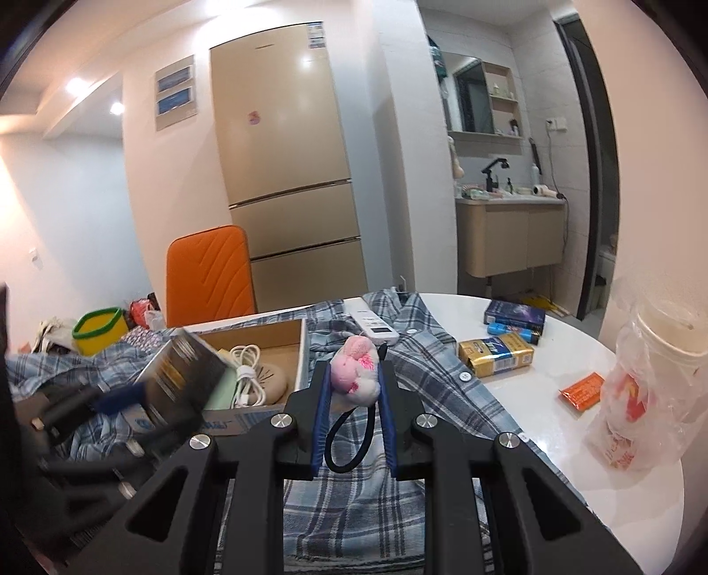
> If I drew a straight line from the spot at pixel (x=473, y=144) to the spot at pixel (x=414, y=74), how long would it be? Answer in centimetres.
About 73.8 cm
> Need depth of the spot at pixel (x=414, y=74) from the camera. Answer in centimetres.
About 92.3 cm
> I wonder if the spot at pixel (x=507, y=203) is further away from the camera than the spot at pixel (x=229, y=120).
Yep
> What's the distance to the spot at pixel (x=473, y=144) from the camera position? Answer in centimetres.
About 146.0 cm
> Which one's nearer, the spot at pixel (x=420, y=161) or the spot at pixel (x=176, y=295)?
The spot at pixel (x=176, y=295)
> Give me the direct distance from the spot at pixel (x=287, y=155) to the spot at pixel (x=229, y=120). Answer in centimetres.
About 31.0 cm
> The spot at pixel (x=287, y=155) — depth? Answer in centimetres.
About 96.0 cm
